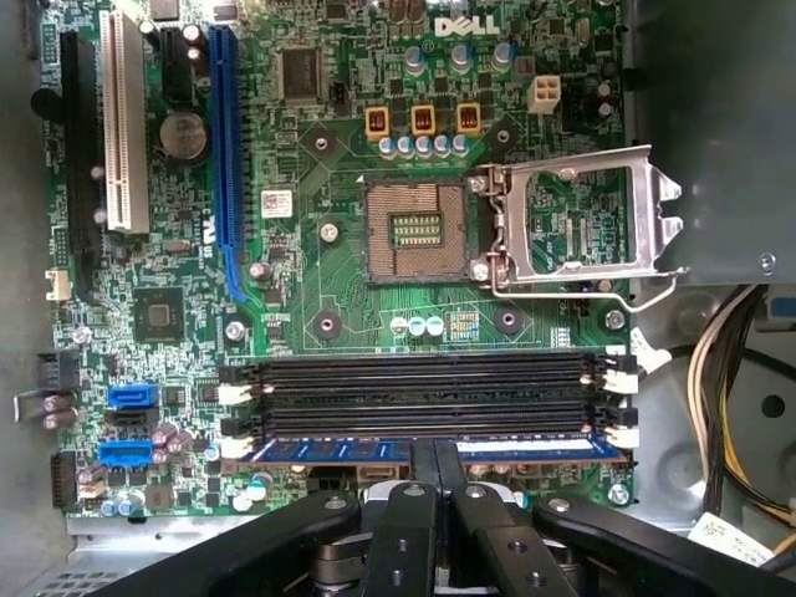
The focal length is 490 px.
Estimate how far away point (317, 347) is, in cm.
20.5
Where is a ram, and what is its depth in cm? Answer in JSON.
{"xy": [373, 449], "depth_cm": 18.4}
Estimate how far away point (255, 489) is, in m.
0.200
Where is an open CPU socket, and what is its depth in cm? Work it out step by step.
Location: (417, 230)
Edge pixels: (415, 184), (417, 282)
Size in pixels = √((417 − 415)² + (282 − 184)²) = 98 px
Real size ≈ 4.0 cm
Depth = focal length × real size / size in pixels = 490 × 4.0 / 98 = 20.0 cm
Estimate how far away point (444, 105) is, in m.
0.200
